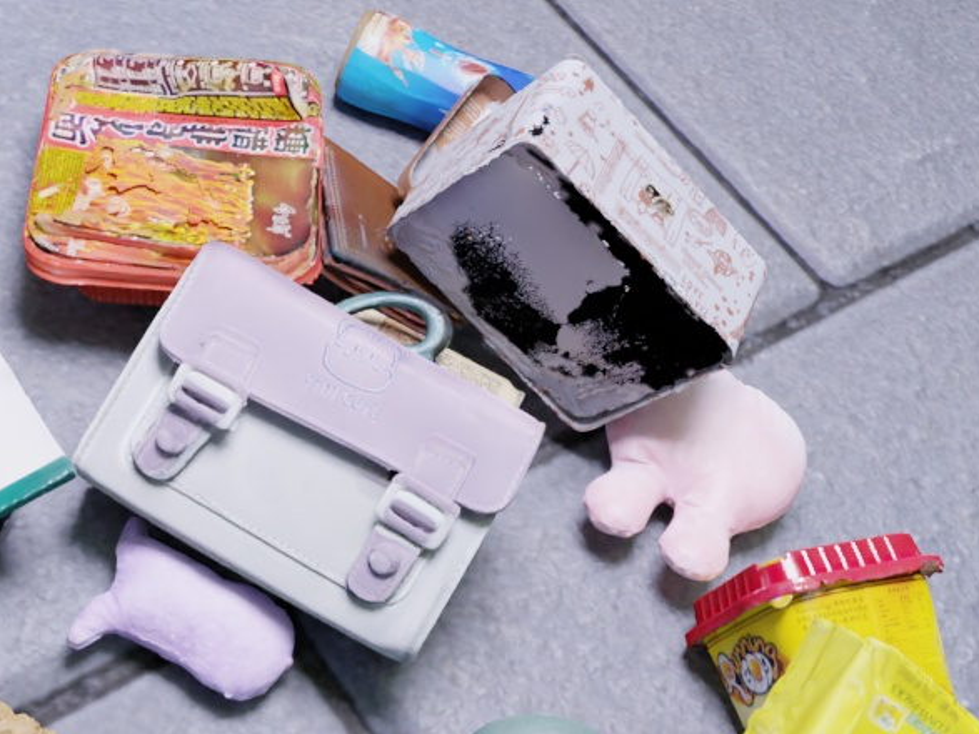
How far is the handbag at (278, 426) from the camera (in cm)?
77.3
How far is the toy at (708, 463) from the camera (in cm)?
89.7
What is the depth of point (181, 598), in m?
0.740
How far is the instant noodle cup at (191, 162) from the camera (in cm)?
88.7
